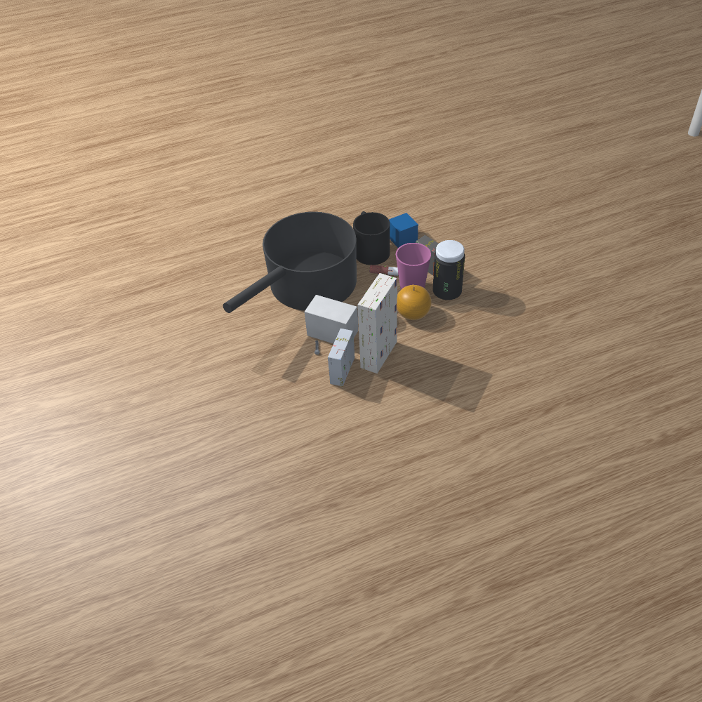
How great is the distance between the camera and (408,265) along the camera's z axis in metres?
1.594

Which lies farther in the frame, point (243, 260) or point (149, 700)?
point (243, 260)

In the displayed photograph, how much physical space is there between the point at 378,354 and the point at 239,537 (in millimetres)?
440

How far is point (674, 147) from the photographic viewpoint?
79.24 inches

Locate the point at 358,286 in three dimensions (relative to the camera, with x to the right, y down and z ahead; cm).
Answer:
(1.6, -14.2, 170.2)

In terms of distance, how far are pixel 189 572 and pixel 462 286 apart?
81.5 centimetres

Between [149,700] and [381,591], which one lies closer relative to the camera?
[149,700]

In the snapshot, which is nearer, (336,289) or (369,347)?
(369,347)

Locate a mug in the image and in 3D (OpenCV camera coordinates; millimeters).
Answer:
(372, 243), at (47, -237, 1702)

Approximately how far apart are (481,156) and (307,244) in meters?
0.580

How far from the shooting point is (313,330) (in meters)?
1.585

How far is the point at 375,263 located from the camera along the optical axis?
174.6 cm

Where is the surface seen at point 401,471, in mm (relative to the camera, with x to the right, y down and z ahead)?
(91, 215, 1373)

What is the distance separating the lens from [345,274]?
1620mm

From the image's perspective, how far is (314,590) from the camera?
1.228 metres

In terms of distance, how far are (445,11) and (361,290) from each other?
1395 millimetres

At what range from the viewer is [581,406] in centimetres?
145.5

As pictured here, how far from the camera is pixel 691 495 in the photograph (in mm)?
1317

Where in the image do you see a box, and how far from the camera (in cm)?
(341, 357), 145.5 cm
